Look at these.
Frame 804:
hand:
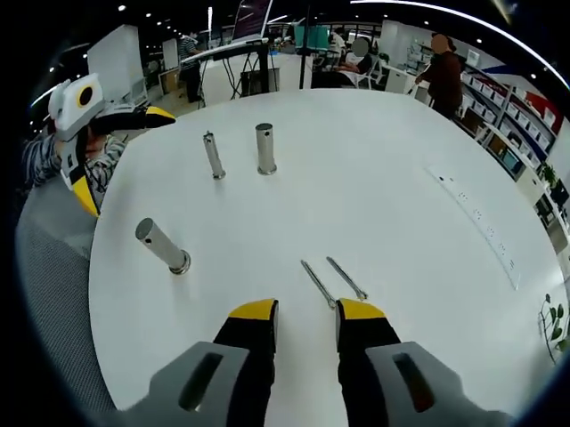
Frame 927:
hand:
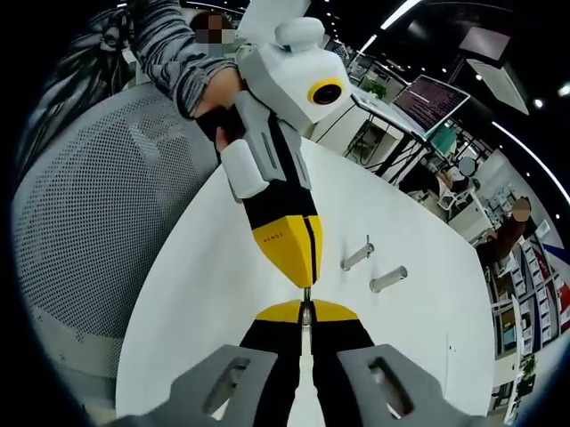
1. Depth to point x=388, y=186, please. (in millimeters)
517
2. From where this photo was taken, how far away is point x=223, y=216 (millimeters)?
251
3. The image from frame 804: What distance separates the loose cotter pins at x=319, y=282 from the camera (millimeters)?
157
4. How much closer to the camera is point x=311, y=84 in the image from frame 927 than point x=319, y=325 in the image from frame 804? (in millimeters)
31
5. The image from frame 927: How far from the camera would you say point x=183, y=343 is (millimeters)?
138
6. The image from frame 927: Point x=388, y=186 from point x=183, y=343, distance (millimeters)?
593
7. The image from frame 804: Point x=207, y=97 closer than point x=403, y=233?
no
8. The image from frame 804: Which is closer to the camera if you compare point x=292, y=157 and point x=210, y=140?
point x=210, y=140
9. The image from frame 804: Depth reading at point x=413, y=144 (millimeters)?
329
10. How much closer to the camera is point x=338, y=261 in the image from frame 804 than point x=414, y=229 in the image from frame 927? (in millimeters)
275
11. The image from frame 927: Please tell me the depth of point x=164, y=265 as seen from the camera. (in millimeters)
178
